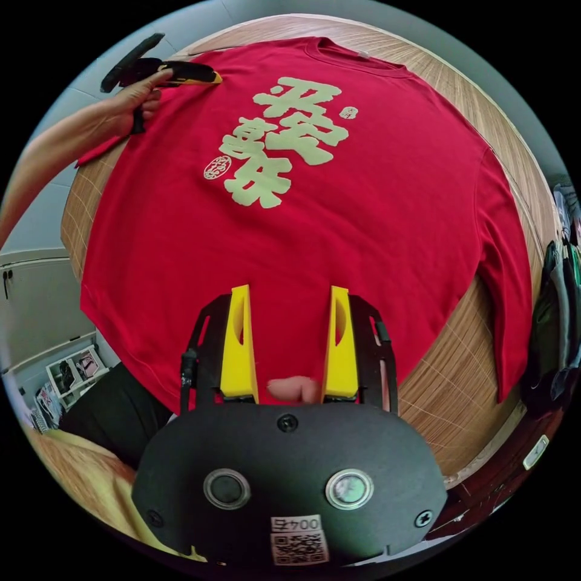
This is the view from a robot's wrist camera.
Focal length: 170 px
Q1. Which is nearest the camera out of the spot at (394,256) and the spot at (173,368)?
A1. spot at (394,256)

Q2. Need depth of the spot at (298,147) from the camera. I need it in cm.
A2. 13.7

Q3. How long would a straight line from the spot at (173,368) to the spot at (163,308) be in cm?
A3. 8.2

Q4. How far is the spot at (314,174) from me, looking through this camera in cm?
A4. 14.0

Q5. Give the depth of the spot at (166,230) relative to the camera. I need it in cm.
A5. 16.5

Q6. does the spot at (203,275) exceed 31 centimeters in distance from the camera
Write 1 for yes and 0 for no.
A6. 0

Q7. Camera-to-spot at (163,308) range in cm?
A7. 17.6

